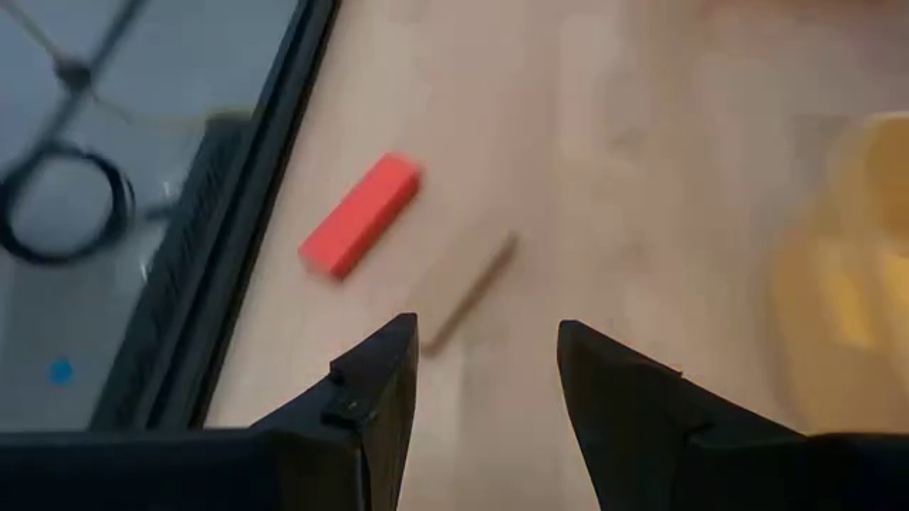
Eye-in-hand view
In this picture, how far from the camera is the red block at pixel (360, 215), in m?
The red block at pixel (360, 215) sits about 0.236 meters away.
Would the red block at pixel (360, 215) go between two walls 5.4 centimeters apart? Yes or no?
yes
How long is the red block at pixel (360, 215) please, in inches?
Probably 3.1 inches.
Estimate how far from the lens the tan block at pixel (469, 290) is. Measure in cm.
That's 23.1 centimeters.
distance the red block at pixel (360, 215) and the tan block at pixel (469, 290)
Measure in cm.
About 6.8 centimeters.
